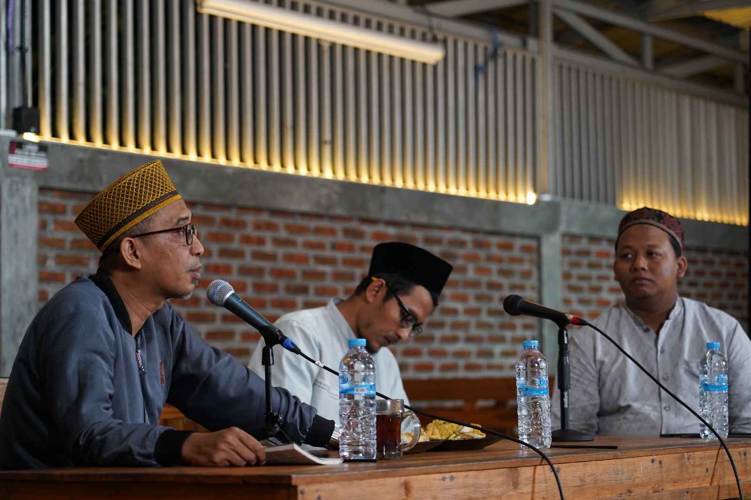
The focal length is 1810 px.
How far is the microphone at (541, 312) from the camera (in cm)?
468.8
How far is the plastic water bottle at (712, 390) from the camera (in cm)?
537.9
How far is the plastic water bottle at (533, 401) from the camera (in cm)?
452.1
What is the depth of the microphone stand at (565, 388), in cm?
478.8
